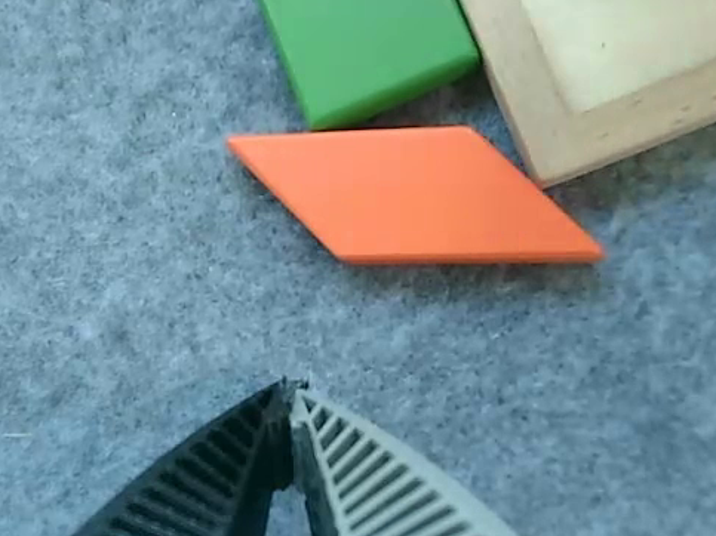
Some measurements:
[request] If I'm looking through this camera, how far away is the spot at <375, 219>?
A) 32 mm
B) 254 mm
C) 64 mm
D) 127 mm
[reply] D)
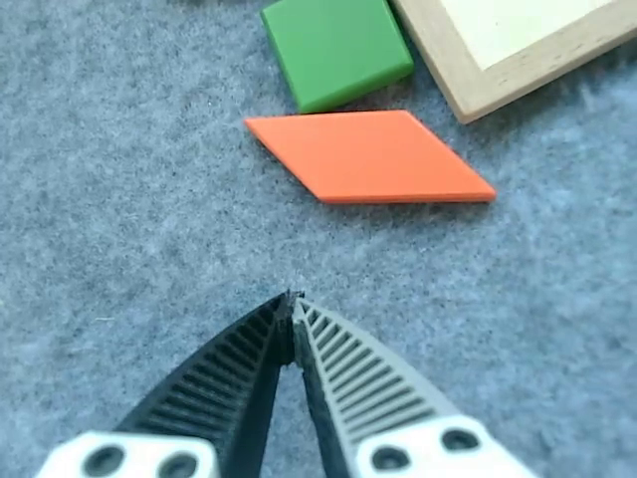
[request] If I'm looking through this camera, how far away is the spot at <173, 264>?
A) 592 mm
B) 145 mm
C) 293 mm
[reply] B)
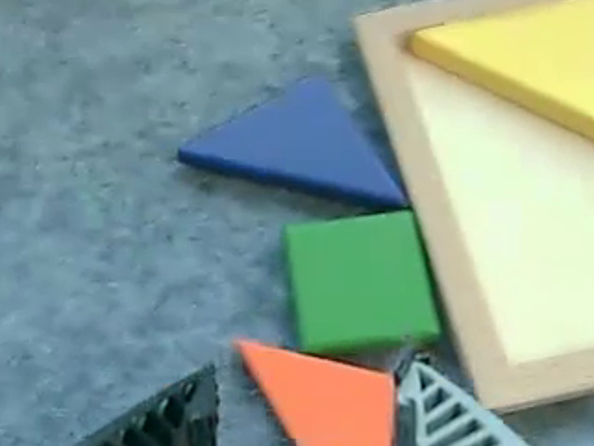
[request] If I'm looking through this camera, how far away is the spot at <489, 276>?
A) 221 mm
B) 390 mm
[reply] A)
